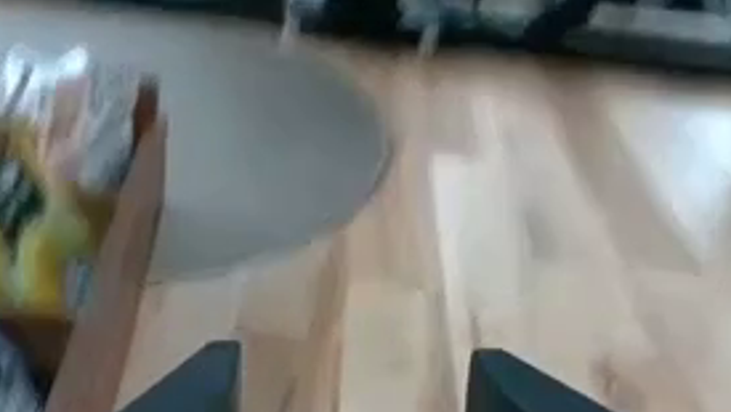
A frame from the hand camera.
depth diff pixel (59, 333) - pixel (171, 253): -100 mm
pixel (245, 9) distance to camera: 655 mm
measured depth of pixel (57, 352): 257 mm
